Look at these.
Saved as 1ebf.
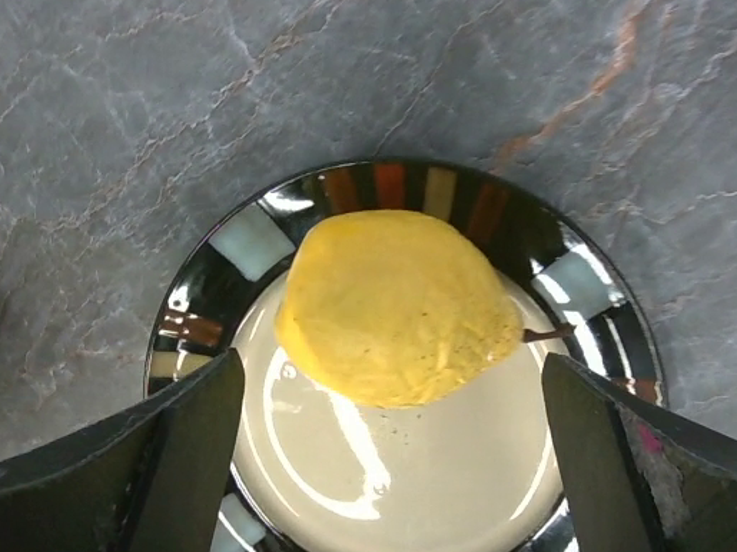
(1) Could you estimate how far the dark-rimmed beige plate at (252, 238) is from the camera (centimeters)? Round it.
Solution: It's about 23 cm away.
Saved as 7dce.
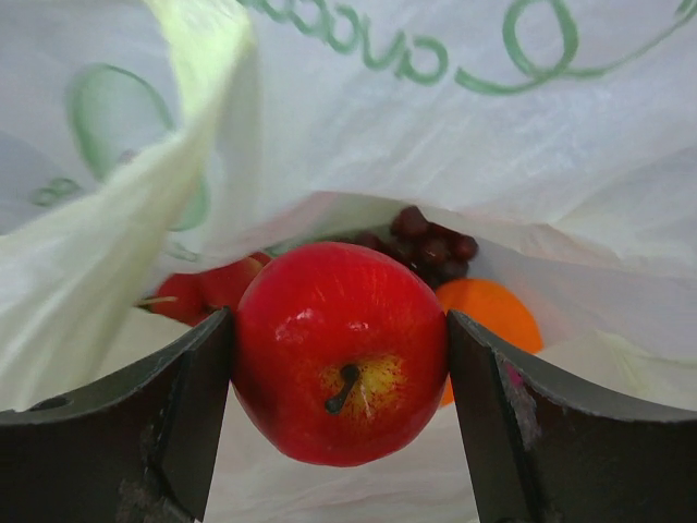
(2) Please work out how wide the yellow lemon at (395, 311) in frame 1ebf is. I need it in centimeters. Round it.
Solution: Probably around 7 cm.
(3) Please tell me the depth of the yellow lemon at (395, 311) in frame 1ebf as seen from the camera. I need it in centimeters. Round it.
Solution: Looks like 17 cm.
